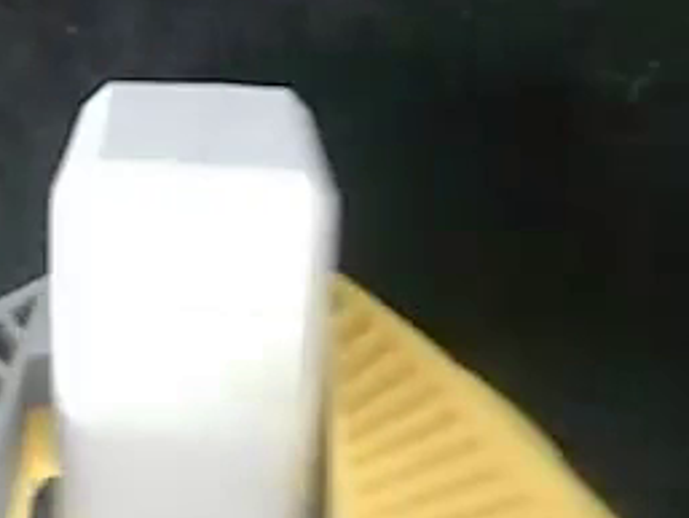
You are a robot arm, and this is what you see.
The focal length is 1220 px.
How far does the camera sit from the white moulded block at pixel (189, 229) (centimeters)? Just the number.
9.7
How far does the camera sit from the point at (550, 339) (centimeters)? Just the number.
13.1
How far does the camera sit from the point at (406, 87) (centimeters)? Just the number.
12.6
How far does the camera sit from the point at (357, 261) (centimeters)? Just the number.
13.1
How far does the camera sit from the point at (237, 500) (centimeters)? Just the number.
10.5
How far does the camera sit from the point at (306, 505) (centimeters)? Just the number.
10.6
